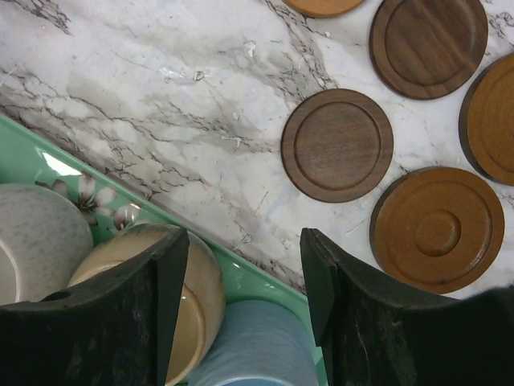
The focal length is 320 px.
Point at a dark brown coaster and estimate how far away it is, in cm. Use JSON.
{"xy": [427, 43], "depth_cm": 23.9}
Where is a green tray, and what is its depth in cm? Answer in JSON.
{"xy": [30, 160], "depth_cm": 24.9}
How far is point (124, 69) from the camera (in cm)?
24.4
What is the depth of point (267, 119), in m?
0.252
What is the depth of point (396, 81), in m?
0.242
